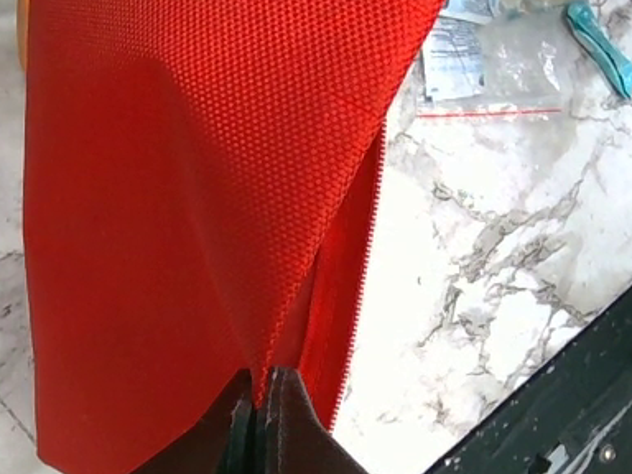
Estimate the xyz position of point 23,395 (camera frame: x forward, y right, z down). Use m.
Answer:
(0.229, -0.108, 0.058)

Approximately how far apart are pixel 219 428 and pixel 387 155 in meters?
0.241

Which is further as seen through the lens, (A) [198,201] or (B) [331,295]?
(B) [331,295]

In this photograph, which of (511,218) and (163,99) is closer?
(163,99)

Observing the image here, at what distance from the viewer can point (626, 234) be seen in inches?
16.75

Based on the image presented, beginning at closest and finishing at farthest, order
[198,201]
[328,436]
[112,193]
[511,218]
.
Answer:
1. [328,436]
2. [198,201]
3. [112,193]
4. [511,218]

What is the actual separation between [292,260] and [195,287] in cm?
4.0

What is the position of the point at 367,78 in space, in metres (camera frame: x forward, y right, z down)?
(0.107, 0.008, -0.025)

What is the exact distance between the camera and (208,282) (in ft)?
0.454

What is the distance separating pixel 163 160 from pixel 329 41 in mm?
47

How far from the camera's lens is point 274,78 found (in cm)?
11.2

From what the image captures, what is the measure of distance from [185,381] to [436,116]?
0.232 meters

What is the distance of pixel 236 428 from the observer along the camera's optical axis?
0.327ft

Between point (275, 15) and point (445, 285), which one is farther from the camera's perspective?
point (445, 285)

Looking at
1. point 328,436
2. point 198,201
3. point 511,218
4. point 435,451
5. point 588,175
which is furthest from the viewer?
point 588,175

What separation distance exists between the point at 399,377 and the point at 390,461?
0.139ft

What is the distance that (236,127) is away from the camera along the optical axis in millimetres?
116

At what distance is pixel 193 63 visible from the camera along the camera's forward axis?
12.1cm

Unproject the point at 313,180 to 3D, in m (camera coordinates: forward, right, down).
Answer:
(0.109, -0.001, -0.009)

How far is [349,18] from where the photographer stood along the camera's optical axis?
10.8cm

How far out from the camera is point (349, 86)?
0.354 feet

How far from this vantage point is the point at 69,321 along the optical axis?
0.580 feet

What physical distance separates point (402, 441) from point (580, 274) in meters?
0.163
